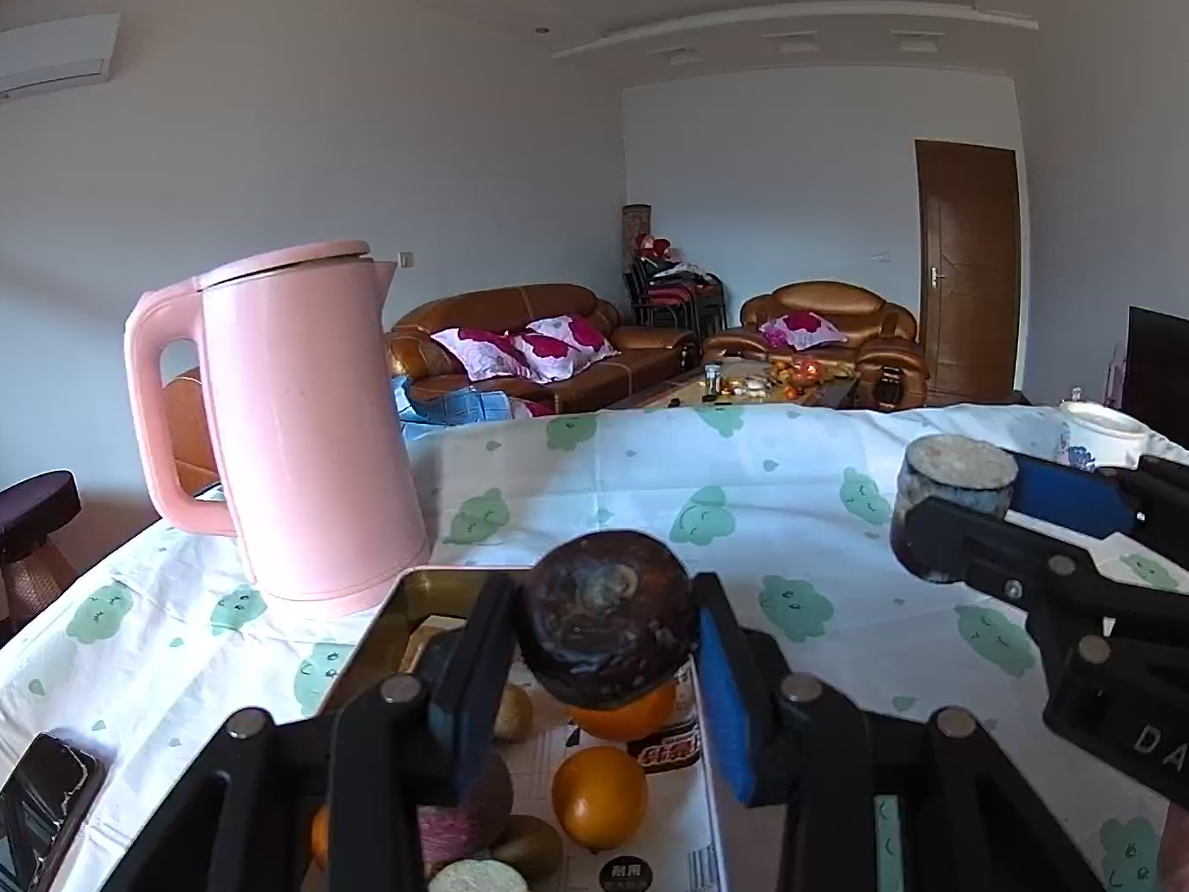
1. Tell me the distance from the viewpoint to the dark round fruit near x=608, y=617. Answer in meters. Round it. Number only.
0.10
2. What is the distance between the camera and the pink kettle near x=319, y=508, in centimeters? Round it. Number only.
29
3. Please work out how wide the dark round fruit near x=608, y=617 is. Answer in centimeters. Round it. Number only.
4
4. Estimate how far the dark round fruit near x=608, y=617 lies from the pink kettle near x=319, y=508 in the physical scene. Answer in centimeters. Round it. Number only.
26
